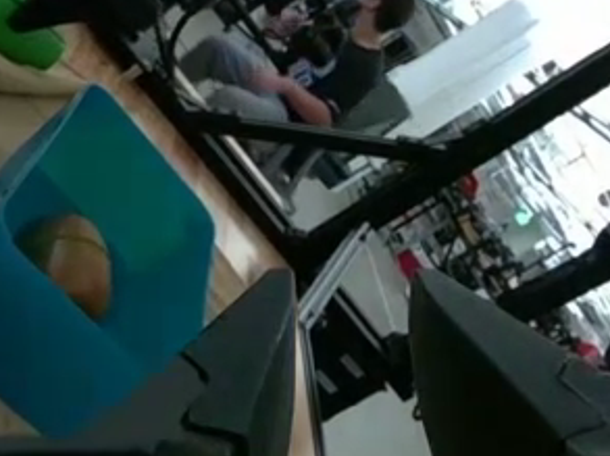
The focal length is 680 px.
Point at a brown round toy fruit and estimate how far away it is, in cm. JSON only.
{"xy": [63, 246], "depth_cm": 33.1}
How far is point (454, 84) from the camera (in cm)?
415.4
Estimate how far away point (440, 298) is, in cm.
9.4
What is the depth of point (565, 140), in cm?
436.9
